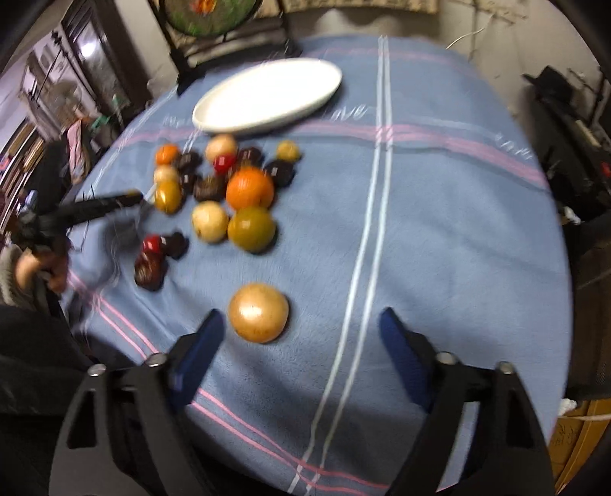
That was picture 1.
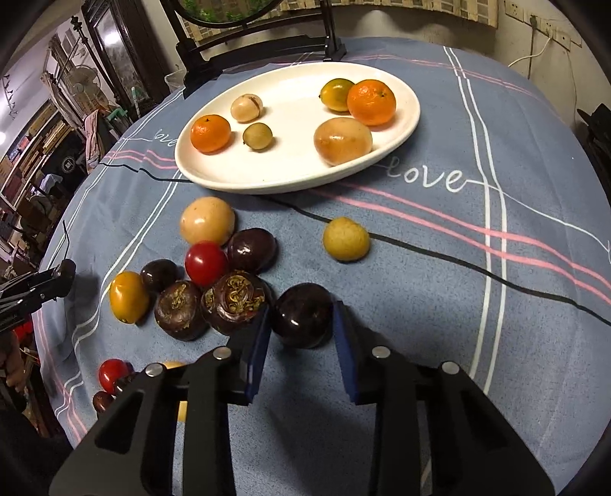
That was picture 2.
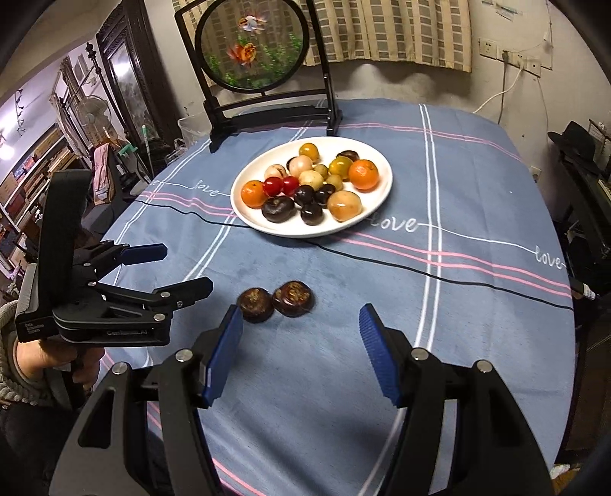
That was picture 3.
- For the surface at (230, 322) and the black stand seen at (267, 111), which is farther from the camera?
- The black stand seen at (267, 111)
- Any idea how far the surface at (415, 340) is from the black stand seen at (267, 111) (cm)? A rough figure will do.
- 61 cm
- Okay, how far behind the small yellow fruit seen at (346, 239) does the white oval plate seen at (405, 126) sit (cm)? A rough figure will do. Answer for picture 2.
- 3 cm
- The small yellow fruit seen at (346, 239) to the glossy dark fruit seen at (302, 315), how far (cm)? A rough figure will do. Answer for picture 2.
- 5 cm
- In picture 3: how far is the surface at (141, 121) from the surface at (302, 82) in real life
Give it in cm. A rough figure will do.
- 128 cm
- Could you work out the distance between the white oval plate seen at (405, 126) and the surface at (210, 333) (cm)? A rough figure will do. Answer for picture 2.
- 21 cm
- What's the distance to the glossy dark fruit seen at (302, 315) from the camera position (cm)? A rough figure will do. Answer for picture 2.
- 11 cm
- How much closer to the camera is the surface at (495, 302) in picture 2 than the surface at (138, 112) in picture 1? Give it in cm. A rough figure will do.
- 108 cm
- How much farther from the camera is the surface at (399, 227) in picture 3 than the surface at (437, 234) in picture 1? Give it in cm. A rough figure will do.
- 11 cm
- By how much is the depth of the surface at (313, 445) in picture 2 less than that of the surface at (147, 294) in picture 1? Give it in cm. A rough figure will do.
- 12 cm
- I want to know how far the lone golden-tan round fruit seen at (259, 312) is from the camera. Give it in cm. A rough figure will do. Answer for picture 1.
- 16 cm
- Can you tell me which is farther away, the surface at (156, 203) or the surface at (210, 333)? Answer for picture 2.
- The surface at (156, 203)
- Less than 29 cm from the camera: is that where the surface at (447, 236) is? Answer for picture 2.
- Yes
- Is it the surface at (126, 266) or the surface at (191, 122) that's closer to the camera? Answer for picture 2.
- The surface at (126, 266)
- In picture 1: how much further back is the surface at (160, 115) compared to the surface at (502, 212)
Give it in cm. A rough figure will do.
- 29 cm
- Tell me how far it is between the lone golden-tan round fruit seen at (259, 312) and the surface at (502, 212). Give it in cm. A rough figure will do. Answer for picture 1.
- 24 cm
